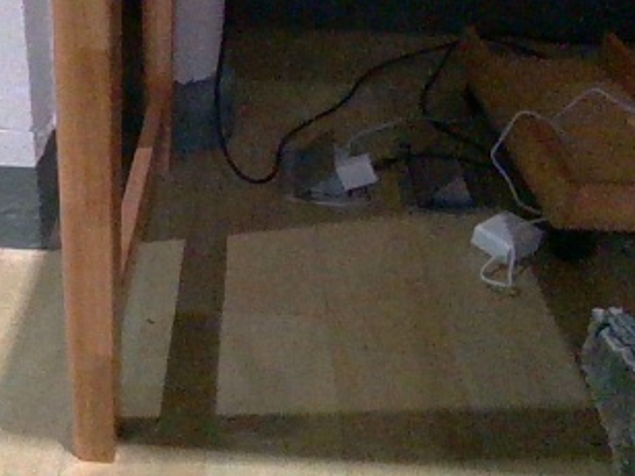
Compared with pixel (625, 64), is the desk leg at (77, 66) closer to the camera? yes
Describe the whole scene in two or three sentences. The photo shows a dim area of floor with an upright orange-brown post on the left and an orange-brown object at the upper right. Black and white cables run across the floor, along with a white block-shaped item and some dark, flat items. Patches of light and shadow fall across the pale floor, and part of a rough grey object shows at the right edge.
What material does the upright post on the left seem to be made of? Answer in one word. Wood
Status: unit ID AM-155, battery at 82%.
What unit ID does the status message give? AM-155
